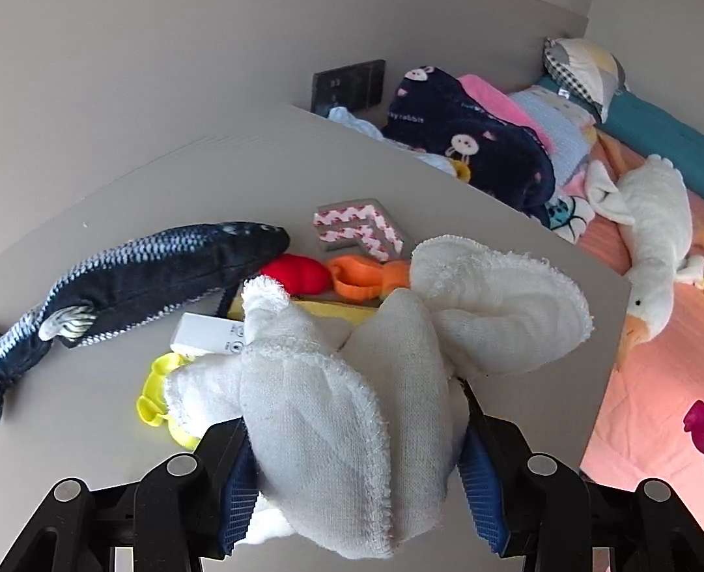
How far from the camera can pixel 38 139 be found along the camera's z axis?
0.274 metres

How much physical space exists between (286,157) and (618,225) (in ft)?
3.098

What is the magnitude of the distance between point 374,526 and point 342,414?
0.091 feet

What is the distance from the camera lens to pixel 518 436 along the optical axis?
3.43 inches

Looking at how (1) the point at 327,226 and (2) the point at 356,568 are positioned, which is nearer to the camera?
(2) the point at 356,568

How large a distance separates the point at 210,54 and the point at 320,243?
27.2cm

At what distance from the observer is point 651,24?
5.338 ft

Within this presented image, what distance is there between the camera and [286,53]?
468mm

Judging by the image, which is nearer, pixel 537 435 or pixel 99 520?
pixel 99 520

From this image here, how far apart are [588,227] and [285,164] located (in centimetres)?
83.6

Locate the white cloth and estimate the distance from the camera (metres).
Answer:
[357, 379], 0.084 metres

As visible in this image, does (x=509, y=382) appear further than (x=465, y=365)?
Yes

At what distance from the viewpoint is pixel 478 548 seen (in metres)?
0.183

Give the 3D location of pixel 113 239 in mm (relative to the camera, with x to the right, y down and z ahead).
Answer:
(-214, -43, 314)

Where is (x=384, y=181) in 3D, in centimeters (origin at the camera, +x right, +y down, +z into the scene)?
(3.4, -11.0, 41.2)

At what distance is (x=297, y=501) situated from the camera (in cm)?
8.2

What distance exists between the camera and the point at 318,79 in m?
0.538

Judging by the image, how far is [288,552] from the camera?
175mm
